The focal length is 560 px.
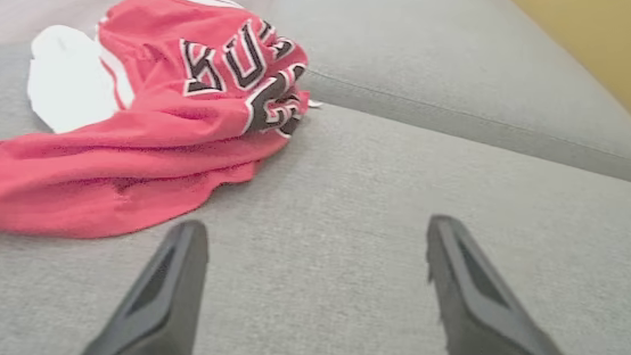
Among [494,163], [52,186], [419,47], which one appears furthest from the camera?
[419,47]

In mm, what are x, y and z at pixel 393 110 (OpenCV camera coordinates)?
(92, -79, 660)

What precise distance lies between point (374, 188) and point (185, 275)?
0.280 m

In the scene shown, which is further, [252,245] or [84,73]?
[84,73]

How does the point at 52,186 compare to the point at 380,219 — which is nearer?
the point at 52,186

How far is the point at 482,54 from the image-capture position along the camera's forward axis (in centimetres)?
76.9

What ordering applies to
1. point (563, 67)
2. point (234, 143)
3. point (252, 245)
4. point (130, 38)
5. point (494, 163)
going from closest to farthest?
point (252, 245) < point (234, 143) < point (130, 38) < point (494, 163) < point (563, 67)

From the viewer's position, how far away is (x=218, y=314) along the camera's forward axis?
0.247m

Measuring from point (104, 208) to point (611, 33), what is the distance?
1.021 meters

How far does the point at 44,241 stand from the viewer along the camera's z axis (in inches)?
10.22

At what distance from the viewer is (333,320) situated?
0.259 m

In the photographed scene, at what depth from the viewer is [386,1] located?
2.900 ft

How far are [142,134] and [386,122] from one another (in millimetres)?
248

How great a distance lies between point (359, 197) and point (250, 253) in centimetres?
9.5

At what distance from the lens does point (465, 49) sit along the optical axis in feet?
2.517

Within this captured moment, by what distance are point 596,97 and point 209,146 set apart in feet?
2.271

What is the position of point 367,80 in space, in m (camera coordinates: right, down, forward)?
(0.062, -0.115, 0.662)

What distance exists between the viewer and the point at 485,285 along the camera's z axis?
3.42 inches

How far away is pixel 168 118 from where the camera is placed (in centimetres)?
30.1

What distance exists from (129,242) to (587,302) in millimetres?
253

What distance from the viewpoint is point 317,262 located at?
28.9 cm

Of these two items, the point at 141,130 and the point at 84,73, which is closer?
the point at 141,130

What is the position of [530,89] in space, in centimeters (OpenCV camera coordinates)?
(28.1, -11.5, 72.8)
